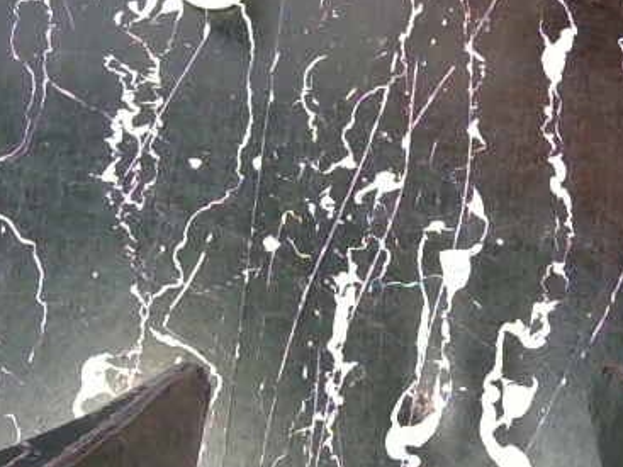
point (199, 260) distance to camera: 29 cm
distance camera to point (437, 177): 29 cm
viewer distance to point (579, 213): 28 cm
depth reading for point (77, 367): 29 cm
